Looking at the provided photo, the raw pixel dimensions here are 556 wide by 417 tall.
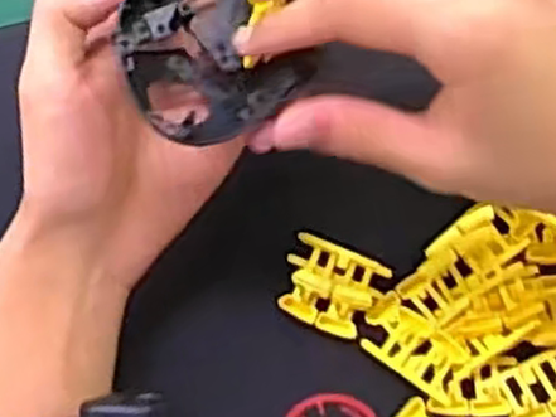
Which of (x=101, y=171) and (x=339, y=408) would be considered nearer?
(x=101, y=171)

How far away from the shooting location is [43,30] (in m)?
0.349

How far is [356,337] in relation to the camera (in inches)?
17.17

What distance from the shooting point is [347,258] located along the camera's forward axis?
0.448 metres

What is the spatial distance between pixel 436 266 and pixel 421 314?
0.073ft

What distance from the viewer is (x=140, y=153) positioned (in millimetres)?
386

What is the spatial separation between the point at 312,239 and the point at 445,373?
82 mm

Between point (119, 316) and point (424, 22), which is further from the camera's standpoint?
point (119, 316)

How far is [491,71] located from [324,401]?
0.182 m

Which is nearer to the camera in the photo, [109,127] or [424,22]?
[424,22]

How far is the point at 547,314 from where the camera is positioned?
1.440 feet

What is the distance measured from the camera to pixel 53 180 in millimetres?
362

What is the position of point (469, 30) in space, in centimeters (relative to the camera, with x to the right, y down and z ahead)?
(6.2, -5.8, 31.9)

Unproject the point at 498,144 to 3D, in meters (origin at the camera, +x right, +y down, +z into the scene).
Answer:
(0.075, -0.022, 0.338)

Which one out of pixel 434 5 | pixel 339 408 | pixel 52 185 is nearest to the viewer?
pixel 434 5

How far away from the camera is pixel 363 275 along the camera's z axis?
0.446 metres

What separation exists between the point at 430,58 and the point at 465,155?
38 mm

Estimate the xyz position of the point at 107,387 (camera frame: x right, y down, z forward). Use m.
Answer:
(-0.070, 0.073, 0.397)

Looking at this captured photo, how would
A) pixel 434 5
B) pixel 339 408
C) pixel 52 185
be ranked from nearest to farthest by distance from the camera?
pixel 434 5, pixel 52 185, pixel 339 408

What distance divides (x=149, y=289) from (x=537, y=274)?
0.179 metres

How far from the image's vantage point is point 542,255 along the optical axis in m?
0.445

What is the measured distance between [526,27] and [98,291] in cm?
18.8

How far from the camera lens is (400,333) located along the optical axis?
0.434m
